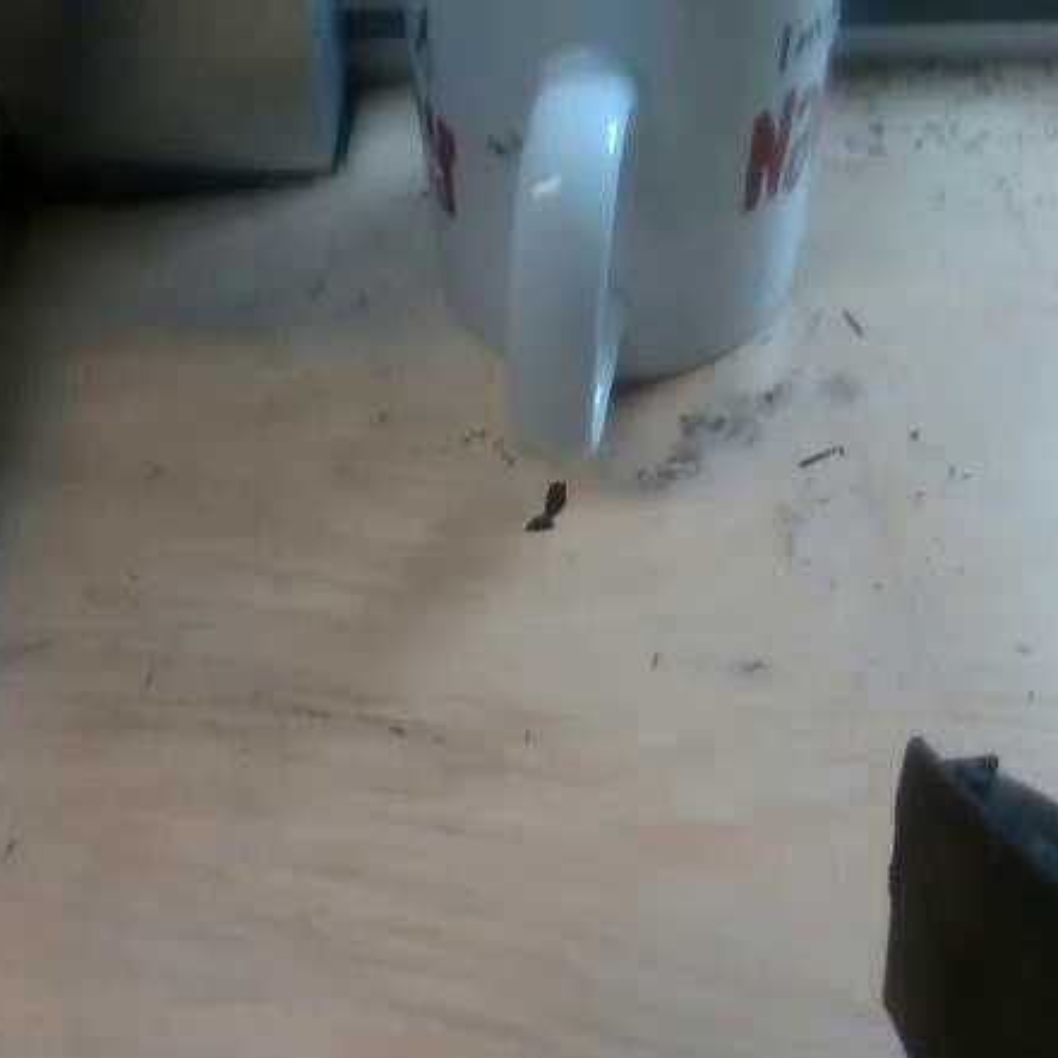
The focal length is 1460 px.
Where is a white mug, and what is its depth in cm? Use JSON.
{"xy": [617, 145], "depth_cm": 24.5}
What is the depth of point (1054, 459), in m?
0.293
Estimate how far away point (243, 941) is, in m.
0.257
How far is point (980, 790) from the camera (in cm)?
9.8
